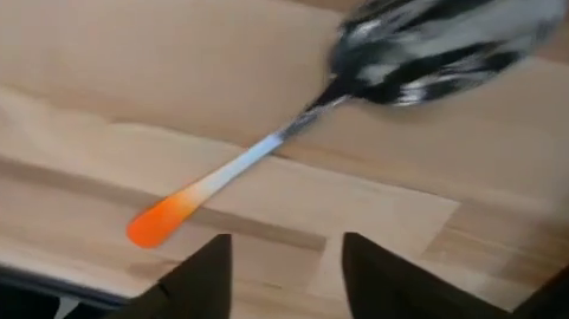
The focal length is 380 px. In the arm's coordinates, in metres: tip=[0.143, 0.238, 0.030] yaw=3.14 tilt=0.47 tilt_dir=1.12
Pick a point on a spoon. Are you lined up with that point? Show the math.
Spoon: pixel (368, 69)
Going straight down, the gripper lands at: (310, 147)
Offset right in the picture ≈ 0.014 m
Offset up in the picture ≈ 0.033 m
Picture right, in the arm's axes = (cos(yaw), sin(yaw)) = (cos(3.14), sin(3.14)) = (-1.000, 0.002)
Picture up, in the arm's axes = (-sin(yaw), cos(yaw)) = (-0.002, -1.000)
Move = offset right · picture right + offset up · picture up = 0.014 · (-1.000, 0.002) + 0.033 · (-0.002, -1.000) = (-0.014, -0.033) m
New position = tip + move = (0.143, 0.238) + (-0.014, -0.033) = (0.129, 0.205) m
Distance to move = √((-0.014)² + (-0.033)²) = 0.036 m
Lined up (within 0.02 m)? 0.036 ≥ 0.02, so no
